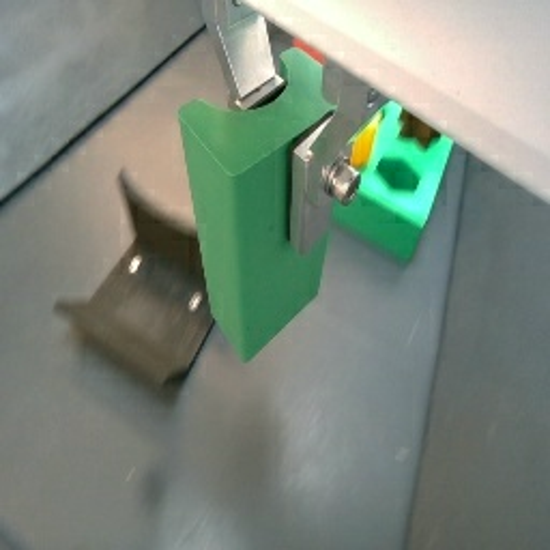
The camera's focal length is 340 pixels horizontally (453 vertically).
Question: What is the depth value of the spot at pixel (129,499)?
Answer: Around 25.7 centimeters.

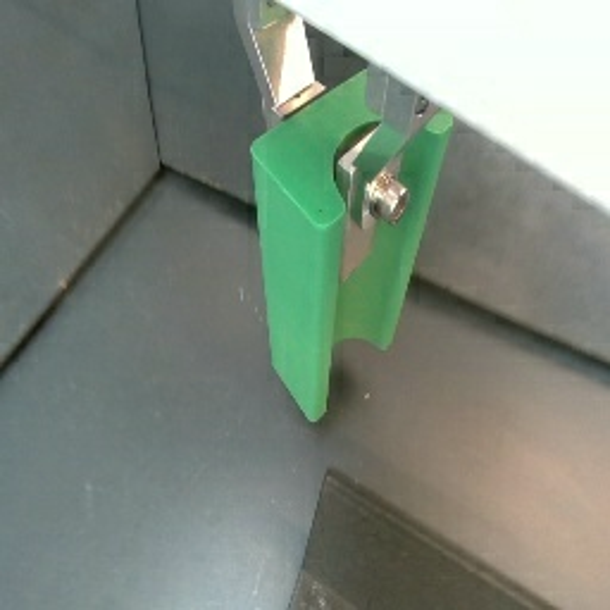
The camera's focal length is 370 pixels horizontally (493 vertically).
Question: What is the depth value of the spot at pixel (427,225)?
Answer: Around 23.6 centimeters.

